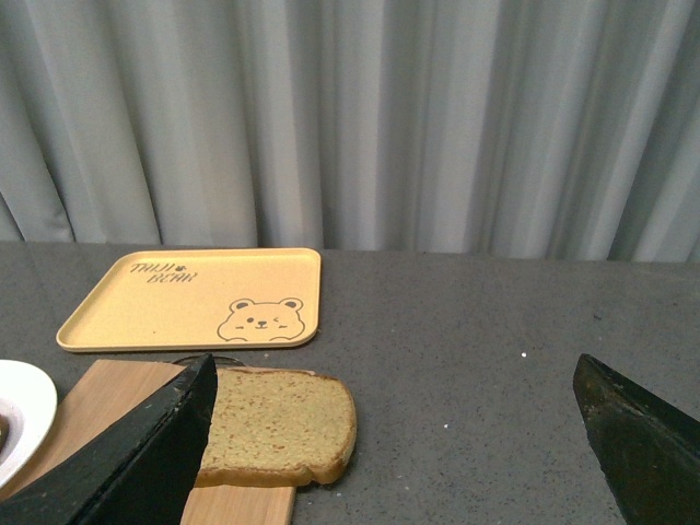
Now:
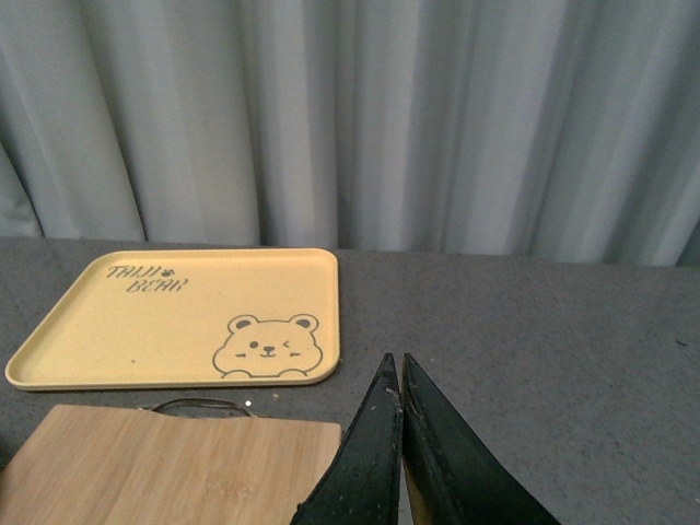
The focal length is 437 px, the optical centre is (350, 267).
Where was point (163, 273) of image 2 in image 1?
[176, 269]
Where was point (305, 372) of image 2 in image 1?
[290, 339]
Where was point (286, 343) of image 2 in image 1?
[275, 319]
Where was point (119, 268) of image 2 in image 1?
[140, 265]
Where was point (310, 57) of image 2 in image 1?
[296, 92]
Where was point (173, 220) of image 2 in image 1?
[184, 225]
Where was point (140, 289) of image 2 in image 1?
[158, 280]
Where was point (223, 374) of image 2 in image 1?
[225, 340]
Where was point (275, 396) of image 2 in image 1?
[265, 356]
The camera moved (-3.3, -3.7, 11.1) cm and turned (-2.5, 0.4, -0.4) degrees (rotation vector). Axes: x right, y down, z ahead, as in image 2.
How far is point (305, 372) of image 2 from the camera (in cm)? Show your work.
In image 1: (290, 339)
Lens distortion: small
Without the rotation = (290, 339) rotated by (2.5, -0.4, 0.4) degrees = (287, 319)
Parallax in y = 319 - 372 = -53 px
Pixels from centre = 319 - 267 = 52 px
Depth = (focal length * move down - pixels from centre * move ahead) / parallax = (437 * (-3.7) - 52 * 11.1) / (-53) = (-1616.9 - 577.2) / (-53) = -2194.1 / (-53) = 41.4 cm
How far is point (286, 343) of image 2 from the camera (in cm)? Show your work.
In image 1: (275, 319)
Lens distortion: small
Without the rotation = (275, 319) rotated by (2.5, -0.4, 0.4) degrees = (272, 299)
Parallax in y = 299 - 343 = -44 px
Pixels from centre = 299 - 267 = 32 px
Depth = (focal length * move down - pixels from centre * move ahead) / parallax = (437 * (-3.7) - 32 * 11.1) / (-44) = (-1616.9 - 355.2) / (-44) = -1972.1 / (-44) = 44.8 cm
